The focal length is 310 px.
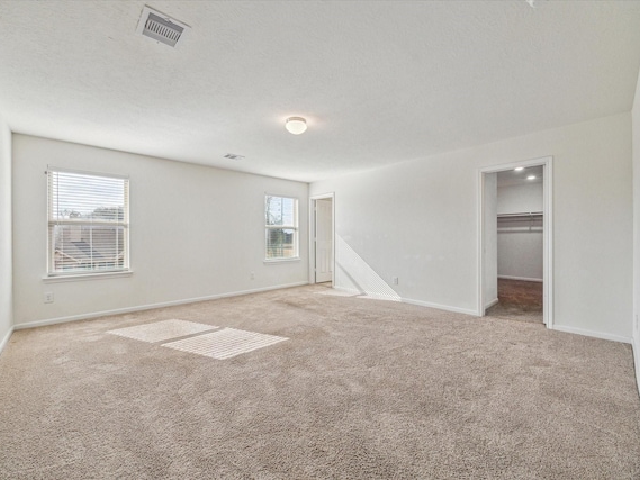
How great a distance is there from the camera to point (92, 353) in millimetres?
3056

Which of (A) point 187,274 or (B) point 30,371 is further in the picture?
(A) point 187,274

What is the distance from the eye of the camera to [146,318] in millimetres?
4338

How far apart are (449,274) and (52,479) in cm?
457

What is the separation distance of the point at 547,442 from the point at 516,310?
3.41 m

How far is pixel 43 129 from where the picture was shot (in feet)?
12.2

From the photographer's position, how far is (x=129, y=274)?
472cm

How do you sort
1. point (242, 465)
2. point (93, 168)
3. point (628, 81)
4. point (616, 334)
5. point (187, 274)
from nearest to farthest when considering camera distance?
point (242, 465)
point (628, 81)
point (616, 334)
point (93, 168)
point (187, 274)

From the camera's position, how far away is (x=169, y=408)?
206 cm

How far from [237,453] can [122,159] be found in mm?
4581

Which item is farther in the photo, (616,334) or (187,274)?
(187,274)

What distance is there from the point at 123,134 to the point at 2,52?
5.58 feet

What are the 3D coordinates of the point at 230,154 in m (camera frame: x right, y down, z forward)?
(-1.40, -1.33, 4.81)

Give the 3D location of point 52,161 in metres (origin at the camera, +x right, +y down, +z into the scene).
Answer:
(-3.48, -1.03, 4.08)

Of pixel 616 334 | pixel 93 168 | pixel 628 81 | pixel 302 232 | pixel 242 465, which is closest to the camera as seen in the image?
pixel 242 465

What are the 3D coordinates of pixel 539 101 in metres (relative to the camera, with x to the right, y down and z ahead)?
(2.11, -1.33, 2.91)

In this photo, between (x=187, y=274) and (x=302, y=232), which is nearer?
(x=187, y=274)

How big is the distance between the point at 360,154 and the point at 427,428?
3.89 meters

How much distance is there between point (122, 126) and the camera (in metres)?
3.60

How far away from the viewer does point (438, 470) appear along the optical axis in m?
1.47

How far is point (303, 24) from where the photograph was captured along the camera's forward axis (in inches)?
74.4

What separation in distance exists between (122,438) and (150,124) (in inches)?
123

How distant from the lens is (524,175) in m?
6.63
